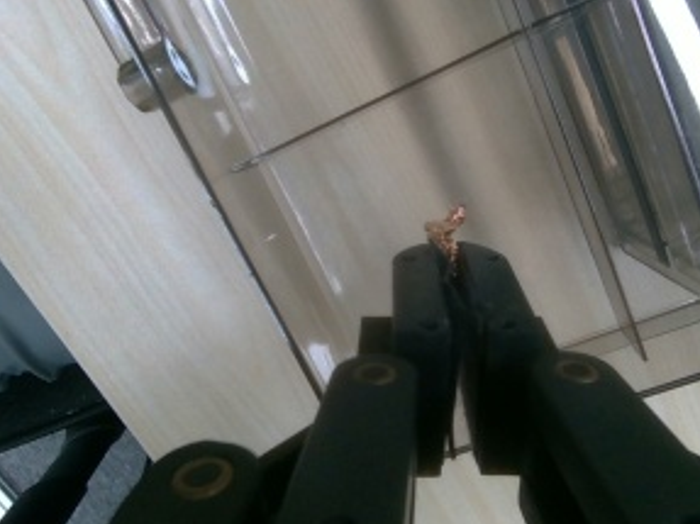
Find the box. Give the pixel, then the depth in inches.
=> 393,142, 7.4 inches
